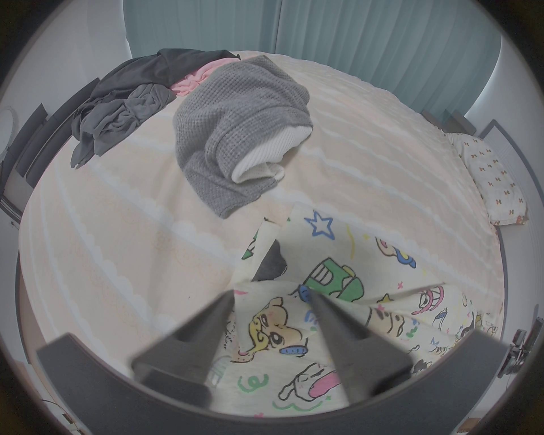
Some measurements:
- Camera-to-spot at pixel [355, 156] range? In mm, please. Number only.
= 186
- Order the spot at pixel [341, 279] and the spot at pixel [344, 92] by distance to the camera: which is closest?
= spot at pixel [341, 279]
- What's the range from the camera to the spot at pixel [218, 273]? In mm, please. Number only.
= 107
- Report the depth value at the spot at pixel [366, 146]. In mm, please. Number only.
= 203
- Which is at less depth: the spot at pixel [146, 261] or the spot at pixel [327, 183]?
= spot at pixel [146, 261]
